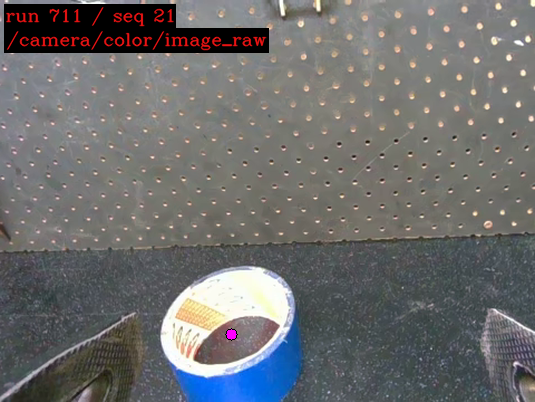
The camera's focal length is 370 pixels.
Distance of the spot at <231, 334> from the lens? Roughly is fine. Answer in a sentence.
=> It's 29 cm away.
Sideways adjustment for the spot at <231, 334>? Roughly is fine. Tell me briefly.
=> 7 cm left, roughly.
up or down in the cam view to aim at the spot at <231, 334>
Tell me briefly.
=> Down, toward the spot at <231, 334>.
